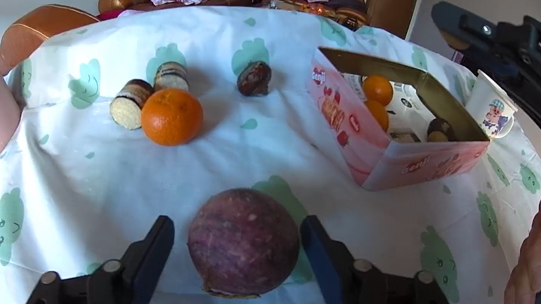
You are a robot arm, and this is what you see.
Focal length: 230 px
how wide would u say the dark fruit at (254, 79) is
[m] 0.030 m
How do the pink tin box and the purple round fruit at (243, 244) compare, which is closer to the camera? the purple round fruit
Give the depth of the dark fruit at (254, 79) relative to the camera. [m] 0.201 m
